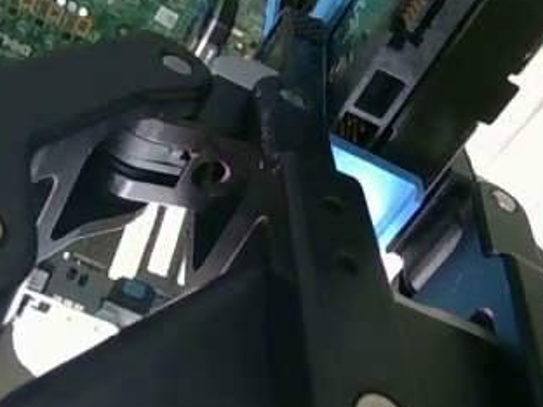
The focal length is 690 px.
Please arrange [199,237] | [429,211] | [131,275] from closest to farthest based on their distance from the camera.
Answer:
1. [199,237]
2. [429,211]
3. [131,275]

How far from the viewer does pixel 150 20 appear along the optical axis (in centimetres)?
43.7

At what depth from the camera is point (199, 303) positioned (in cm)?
7.9

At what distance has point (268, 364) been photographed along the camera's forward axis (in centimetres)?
7.5

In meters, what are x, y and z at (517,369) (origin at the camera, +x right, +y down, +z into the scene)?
(0.030, 0.020, 0.084)

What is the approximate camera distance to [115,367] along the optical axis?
0.223ft

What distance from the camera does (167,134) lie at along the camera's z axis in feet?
0.355

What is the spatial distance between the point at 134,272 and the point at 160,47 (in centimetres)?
32.7

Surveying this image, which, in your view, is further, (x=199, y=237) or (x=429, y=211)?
(x=429, y=211)

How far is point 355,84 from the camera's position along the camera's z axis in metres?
0.123

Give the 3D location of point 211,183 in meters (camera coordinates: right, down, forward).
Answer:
(-0.010, -0.003, 0.114)

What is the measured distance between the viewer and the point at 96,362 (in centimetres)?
6.8

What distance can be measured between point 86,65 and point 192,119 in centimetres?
2.1

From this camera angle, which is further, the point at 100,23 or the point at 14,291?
the point at 100,23

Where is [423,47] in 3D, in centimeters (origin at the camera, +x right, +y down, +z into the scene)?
(2.7, -2.7, 11.7)

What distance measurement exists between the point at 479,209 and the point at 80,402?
0.080 m

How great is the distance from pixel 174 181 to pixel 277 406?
5.2 cm

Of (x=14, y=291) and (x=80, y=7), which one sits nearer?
(x=14, y=291)

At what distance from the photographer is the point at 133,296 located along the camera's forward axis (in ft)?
1.319

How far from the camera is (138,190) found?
112 mm

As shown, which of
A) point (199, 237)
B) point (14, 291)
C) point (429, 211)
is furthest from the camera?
point (429, 211)

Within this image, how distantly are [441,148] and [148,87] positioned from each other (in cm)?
5.6
